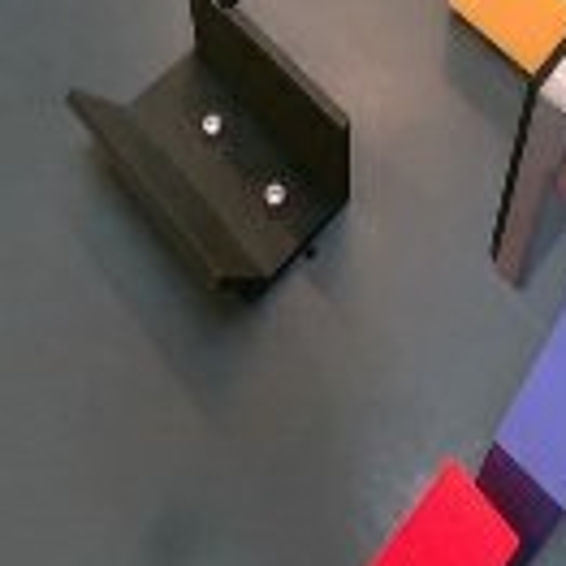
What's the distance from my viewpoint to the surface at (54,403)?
323 mm
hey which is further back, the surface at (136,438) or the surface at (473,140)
the surface at (473,140)
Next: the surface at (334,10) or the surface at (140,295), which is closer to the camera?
the surface at (140,295)
